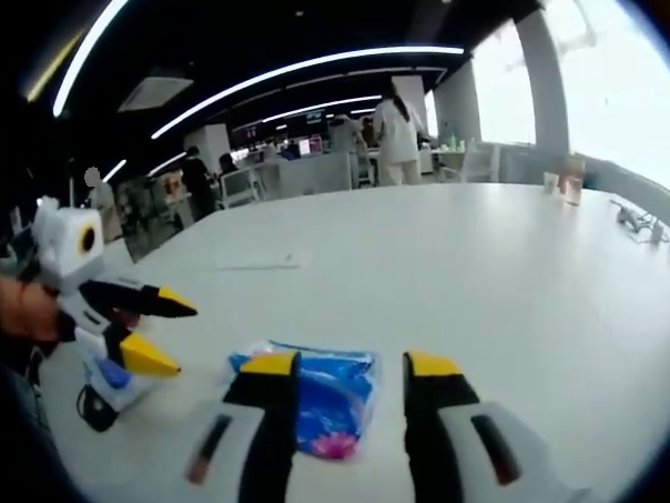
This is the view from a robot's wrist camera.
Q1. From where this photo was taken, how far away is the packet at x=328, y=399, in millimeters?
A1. Approximately 162 mm.

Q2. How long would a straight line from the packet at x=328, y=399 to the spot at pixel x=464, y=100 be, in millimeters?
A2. Approximately 5091 mm.

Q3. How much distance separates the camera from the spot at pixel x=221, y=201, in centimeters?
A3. Approximately 289.6 cm.

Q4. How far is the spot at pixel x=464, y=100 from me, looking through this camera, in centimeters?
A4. Approximately 333.4 cm.

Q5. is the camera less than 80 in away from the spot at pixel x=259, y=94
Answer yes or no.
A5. No.

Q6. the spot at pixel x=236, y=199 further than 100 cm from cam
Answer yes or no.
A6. Yes.

